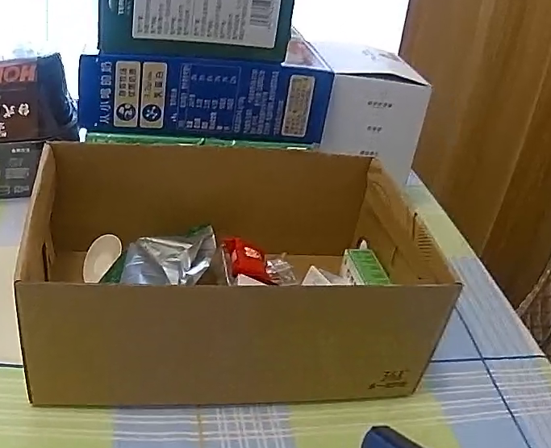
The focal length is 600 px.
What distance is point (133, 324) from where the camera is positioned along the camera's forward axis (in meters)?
0.38

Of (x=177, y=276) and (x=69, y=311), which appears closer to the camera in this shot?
(x=69, y=311)

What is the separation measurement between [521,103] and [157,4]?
60.8cm

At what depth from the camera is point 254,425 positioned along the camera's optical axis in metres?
0.44

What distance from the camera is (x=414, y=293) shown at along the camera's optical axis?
0.42 metres

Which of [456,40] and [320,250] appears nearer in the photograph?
[320,250]

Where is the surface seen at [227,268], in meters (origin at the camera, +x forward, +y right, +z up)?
(0.533, -0.042, -0.039)

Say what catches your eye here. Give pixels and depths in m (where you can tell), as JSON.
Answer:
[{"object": "white box", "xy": [376, 114], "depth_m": 0.675}, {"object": "dark green carton", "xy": [198, 1], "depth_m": 0.555}, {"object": "blue carton", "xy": [202, 98], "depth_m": 0.610}, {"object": "silver foil pouch", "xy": [170, 263], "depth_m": 0.496}, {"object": "red packet", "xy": [244, 257], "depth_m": 0.535}, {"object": "white spoon", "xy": [103, 255]}]

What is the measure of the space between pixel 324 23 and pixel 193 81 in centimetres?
52.3

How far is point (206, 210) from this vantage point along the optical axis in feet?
1.89

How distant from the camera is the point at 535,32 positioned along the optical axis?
0.83 metres

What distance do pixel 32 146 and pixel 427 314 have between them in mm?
426

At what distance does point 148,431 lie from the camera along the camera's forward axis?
417mm

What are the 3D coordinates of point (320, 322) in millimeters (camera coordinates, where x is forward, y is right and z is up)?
(420, 32, -68)

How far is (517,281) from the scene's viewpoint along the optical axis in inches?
43.44

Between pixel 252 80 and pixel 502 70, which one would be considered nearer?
pixel 252 80

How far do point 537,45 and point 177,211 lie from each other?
0.63 metres

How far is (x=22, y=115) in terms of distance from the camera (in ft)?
1.89
